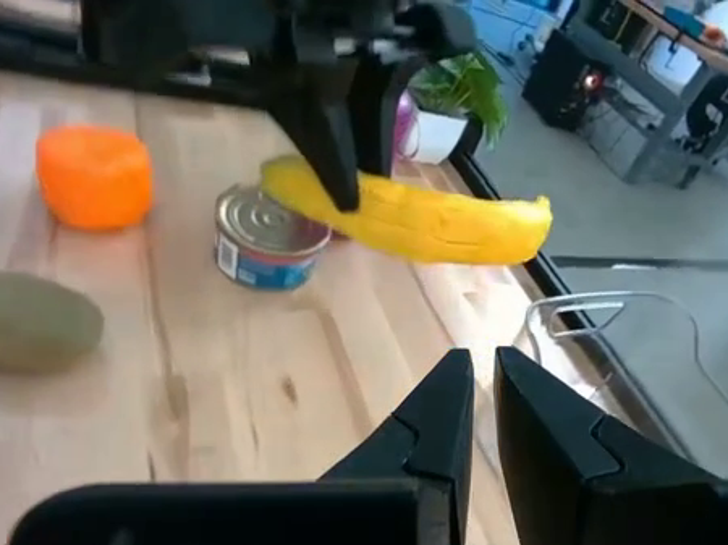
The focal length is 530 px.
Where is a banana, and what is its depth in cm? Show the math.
Pixel: (426, 225)
Edge pixels: (265, 193), (544, 240)
Apparent size = √((544 − 265)² + (240 − 193)²) = 283 px
True size ≈ 15.6 cm
Depth = focal length × true size ÷ apparent size = 530 × 15.6 ÷ 283 = 29.2 cm
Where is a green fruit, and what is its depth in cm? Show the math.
Pixel: (20, 325)
Edge pixels: (17, 370), (23, 273)
Apparent size = √((23 − 17)² + (370 − 273)²) = 97 px
True size ≈ 5.2 cm
Depth = focal length × true size ÷ apparent size = 530 × 5.2 ÷ 97 = 28.4 cm
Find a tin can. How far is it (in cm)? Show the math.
Pixel: (272, 241)
Edge pixels: (215, 217), (311, 270)
Apparent size = √((311 − 215)² + (270 − 217)²) = 110 px
True size ≈ 7.7 cm
Depth = focal length × true size ÷ apparent size = 530 × 7.7 ÷ 110 = 37.1 cm
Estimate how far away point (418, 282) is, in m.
0.476
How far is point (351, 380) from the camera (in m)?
0.371
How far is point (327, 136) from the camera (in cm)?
25.5
